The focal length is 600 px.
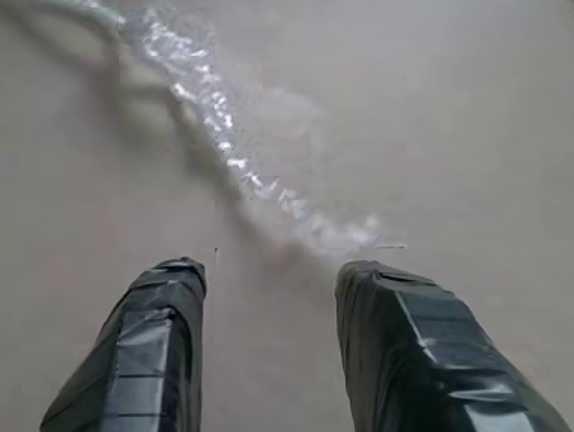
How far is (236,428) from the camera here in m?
0.09

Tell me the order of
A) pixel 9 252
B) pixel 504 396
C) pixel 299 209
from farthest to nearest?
pixel 299 209 > pixel 9 252 > pixel 504 396

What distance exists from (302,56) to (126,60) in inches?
1.99

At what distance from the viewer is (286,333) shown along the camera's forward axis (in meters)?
0.12

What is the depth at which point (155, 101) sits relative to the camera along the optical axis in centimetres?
14.5

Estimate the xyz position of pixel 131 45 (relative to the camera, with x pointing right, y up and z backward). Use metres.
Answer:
(-0.040, 0.044, -0.151)

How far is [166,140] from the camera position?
0.14m

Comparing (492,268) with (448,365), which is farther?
(492,268)

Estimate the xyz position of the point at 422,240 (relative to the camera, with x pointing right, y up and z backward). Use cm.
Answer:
(3.2, -0.6, -14.7)

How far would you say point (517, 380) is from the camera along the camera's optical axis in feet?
0.22

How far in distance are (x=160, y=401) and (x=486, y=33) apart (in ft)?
0.61

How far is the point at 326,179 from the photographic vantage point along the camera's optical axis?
14.9 cm

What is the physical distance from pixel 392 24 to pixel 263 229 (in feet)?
0.31

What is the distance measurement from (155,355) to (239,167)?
0.270ft

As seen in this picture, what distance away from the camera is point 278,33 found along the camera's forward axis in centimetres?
17.3

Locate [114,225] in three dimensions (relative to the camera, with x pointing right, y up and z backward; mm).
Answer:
(-36, -2, -123)

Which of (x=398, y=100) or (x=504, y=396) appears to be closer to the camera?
(x=504, y=396)

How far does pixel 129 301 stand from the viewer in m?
0.07

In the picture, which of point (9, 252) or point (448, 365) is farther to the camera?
point (9, 252)

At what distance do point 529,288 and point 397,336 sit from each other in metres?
0.09

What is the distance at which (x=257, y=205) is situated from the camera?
0.453 ft

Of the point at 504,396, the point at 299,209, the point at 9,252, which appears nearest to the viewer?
the point at 504,396

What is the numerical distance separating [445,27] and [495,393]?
164mm
